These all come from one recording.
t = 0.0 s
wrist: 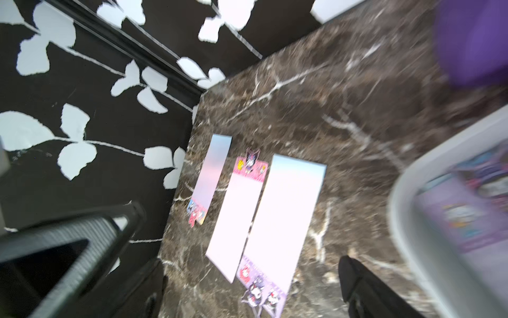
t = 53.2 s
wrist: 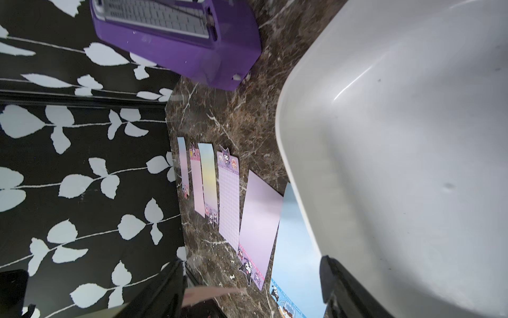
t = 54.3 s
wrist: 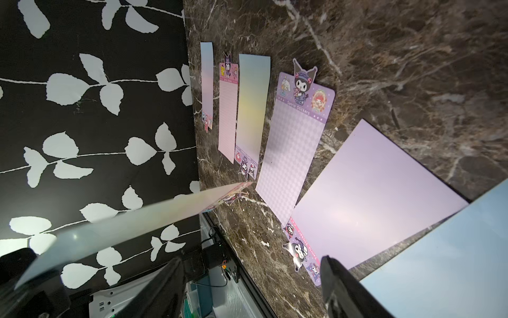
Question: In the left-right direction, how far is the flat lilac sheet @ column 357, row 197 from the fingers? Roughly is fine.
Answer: Right by 11 centimeters

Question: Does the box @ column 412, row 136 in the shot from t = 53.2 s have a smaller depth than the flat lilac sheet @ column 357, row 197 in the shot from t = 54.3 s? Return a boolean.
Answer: True

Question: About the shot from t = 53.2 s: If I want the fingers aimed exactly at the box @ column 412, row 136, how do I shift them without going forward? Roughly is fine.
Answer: Right by 13 centimeters, up by 4 centimeters

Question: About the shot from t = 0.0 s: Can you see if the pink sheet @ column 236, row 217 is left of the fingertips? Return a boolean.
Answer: True

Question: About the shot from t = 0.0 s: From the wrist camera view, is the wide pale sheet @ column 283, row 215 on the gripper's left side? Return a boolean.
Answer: False

